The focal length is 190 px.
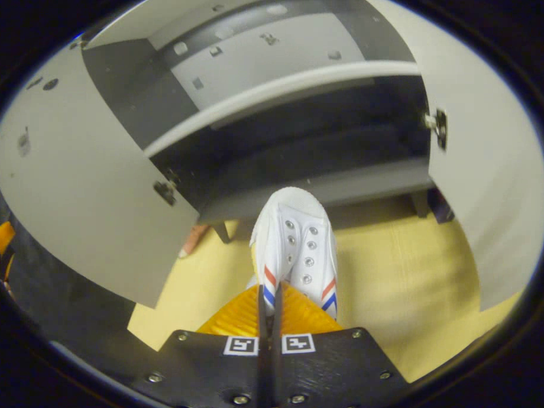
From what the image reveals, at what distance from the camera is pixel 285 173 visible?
15.15 inches

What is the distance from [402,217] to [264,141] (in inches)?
16.82

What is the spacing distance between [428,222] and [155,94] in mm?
651

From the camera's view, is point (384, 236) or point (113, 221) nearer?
point (113, 221)

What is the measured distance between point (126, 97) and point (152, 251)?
1.104ft

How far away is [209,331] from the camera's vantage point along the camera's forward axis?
0.230 ft

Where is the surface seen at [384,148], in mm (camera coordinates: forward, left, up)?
(320, -226, 127)

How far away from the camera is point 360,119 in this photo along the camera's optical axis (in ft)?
1.370

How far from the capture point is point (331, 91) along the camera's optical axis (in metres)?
0.383

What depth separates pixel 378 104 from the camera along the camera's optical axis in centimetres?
37.4

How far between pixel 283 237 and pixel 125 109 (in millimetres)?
375

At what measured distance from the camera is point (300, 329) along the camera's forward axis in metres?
0.076

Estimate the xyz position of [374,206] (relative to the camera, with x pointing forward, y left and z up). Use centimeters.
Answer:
(37.9, -22.7, -0.6)

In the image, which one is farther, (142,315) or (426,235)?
(142,315)

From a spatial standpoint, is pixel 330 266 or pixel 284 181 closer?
pixel 330 266

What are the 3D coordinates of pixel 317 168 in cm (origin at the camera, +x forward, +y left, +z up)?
(35.7, -9.0, 7.9)

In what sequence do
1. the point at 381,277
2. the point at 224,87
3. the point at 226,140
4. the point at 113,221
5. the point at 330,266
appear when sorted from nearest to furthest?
the point at 330,266, the point at 113,221, the point at 381,277, the point at 224,87, the point at 226,140

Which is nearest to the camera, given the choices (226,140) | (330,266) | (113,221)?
(330,266)

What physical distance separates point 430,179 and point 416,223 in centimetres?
12.7

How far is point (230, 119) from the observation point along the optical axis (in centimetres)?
48.8

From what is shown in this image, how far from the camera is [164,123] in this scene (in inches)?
12.71

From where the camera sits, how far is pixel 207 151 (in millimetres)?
470

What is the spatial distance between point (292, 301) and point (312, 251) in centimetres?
5.3
